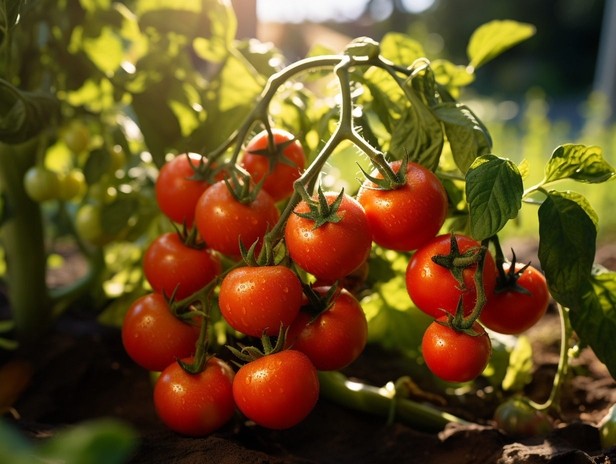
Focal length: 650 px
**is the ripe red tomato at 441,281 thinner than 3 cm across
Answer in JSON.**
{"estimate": false}

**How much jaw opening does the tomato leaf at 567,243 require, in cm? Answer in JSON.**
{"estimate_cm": 3.4}

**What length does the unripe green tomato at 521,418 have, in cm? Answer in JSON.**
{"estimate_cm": 4.6}

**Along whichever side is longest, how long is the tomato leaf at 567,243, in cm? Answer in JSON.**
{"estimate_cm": 7.0}

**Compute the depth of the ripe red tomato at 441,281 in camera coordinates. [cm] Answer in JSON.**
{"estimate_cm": 38.0}

